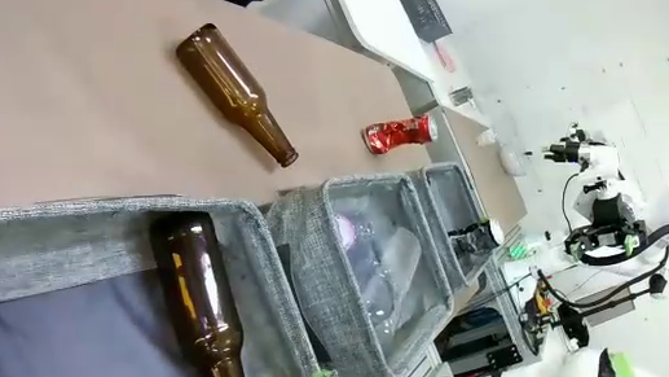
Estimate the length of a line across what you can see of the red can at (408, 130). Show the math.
Real size: about 12.9 cm
Endpoints: (365, 142), (436, 124)
Size in pixels = sqrt((436 - 365)^2 + (142 - 124)^2) = 73 px
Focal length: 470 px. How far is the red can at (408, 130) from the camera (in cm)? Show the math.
Distance = focal length * real size / size in pixels = 470 * 12.9 / 73 = 83.1 cm
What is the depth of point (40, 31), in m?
0.307
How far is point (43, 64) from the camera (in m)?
0.307
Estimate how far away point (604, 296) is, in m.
2.339
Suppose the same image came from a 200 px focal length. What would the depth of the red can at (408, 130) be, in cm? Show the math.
Distance = focal length * real size / size in pixels = 200 * 12.9 / 73 = 35.3 cm
